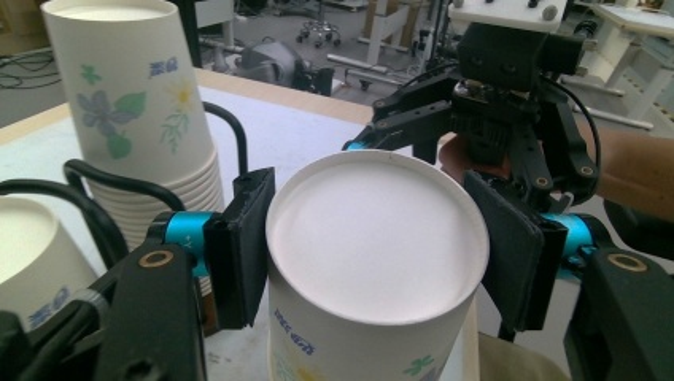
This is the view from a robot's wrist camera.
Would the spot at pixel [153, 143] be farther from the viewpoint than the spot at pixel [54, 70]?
nope
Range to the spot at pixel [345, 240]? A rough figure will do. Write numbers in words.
eight centimetres
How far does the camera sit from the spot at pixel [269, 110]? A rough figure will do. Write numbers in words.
fifty-three centimetres
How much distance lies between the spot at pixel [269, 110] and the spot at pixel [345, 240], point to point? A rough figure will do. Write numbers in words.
forty-eight centimetres
